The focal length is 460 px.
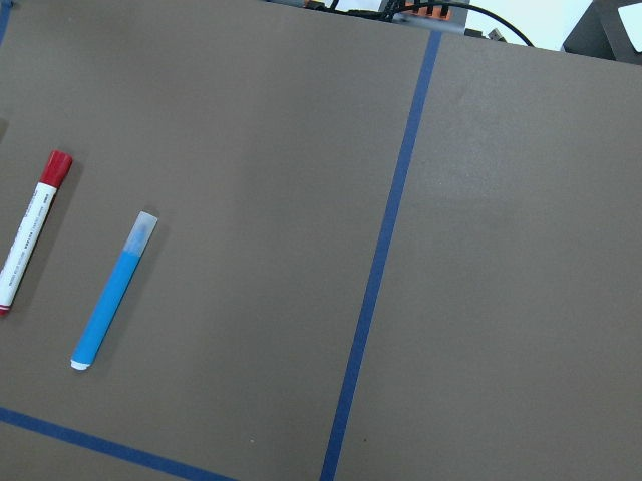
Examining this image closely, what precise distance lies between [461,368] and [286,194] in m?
0.195

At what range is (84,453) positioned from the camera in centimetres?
35.8

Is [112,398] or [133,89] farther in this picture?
[133,89]

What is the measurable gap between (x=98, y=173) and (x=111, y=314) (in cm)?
12.5

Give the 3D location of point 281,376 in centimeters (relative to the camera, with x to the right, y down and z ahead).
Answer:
(-3.1, 10.7, 35.8)

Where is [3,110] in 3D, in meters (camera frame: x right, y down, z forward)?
(-0.293, -0.118, 0.425)

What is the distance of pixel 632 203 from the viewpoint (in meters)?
0.365

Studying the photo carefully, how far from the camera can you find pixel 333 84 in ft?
1.328

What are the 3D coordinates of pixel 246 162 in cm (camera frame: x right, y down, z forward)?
(-6.4, -6.5, 39.6)

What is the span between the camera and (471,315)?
357mm

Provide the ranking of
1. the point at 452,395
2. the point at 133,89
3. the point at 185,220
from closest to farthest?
the point at 452,395, the point at 185,220, the point at 133,89

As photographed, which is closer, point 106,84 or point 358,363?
point 358,363

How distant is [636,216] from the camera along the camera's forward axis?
1.190 feet

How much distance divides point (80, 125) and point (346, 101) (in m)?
0.239

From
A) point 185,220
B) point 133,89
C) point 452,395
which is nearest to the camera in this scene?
point 452,395

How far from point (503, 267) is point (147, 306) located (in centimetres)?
28.6

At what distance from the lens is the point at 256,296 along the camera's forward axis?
14.67 inches

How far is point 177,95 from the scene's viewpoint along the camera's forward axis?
16.30 inches

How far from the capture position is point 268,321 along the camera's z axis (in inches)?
14.48

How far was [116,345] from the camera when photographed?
373 millimetres

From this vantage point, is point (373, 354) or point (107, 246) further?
point (107, 246)

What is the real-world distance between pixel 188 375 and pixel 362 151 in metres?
0.230

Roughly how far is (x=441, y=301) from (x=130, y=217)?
0.875ft
